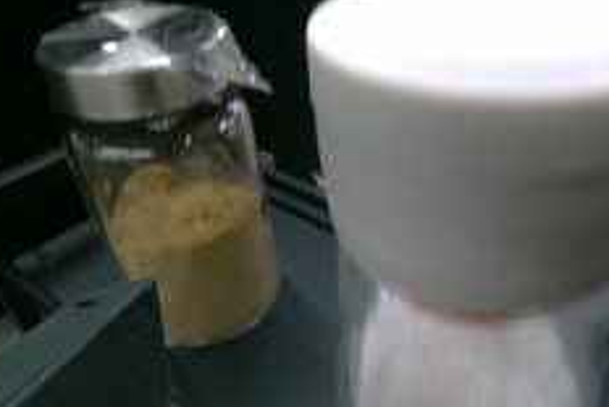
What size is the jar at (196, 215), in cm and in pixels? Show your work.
Real size ~ 13.4 cm
Edges: (128, 0), (235, 335)
Apparent size = sqrt((235 - 128)**2 + (335 - 0)**2) = 352 px
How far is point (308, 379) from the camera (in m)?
0.22
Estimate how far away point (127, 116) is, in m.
0.18
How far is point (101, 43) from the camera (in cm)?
18.7
